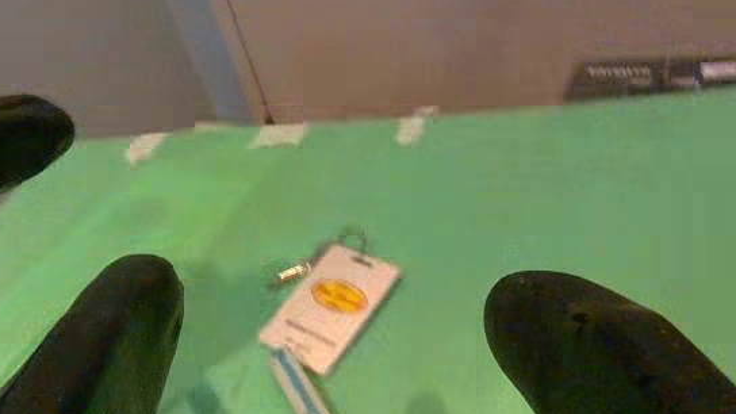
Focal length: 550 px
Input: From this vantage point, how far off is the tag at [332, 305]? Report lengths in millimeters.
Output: approx. 308mm
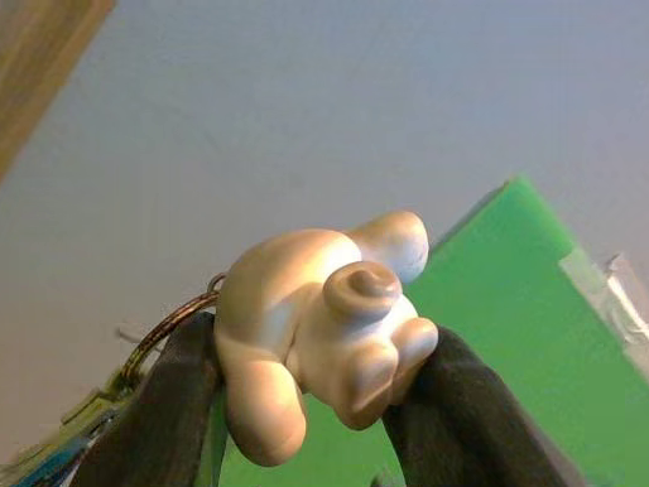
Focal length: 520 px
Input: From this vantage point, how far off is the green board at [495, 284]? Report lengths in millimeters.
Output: approx. 427mm
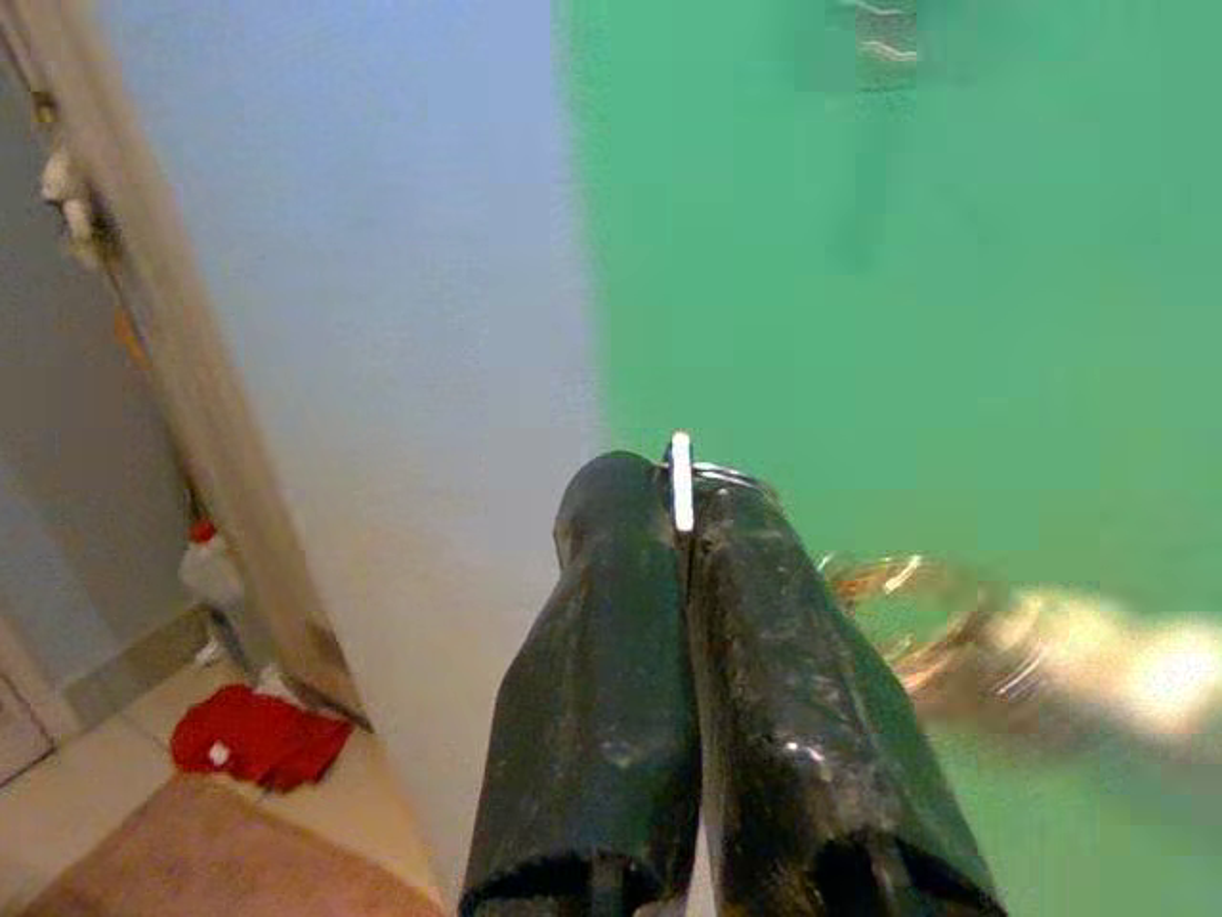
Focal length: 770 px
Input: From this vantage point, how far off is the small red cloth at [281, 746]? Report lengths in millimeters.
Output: approx. 1043mm
